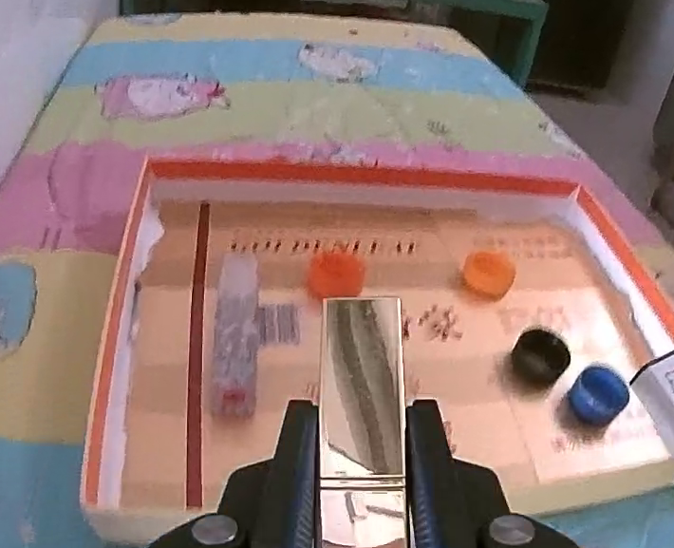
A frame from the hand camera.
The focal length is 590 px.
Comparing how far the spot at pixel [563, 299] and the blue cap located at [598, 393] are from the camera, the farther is the spot at pixel [563, 299].
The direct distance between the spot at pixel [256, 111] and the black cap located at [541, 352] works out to thirty-two centimetres.
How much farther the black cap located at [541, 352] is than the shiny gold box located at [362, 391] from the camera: sixteen centimetres.
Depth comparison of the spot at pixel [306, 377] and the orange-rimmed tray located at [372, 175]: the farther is the orange-rimmed tray located at [372, 175].
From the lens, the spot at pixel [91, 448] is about nineteen centimetres away.
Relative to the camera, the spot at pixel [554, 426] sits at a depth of twenty-six centimetres.
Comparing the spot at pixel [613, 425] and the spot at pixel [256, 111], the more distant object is the spot at pixel [256, 111].
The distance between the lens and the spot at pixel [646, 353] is thirty-one centimetres.
